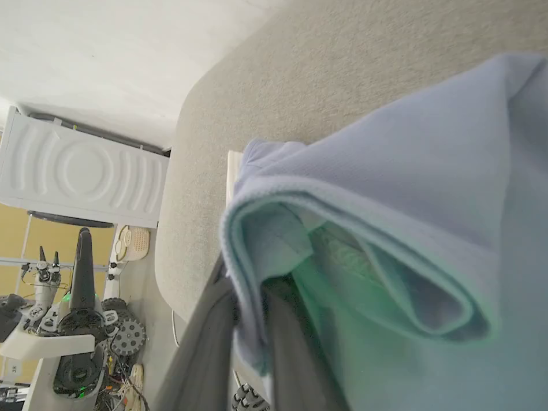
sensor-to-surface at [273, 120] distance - 32.1 centimetres
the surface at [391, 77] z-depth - 21.7 centimetres
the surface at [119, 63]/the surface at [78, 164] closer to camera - the surface at [119, 63]
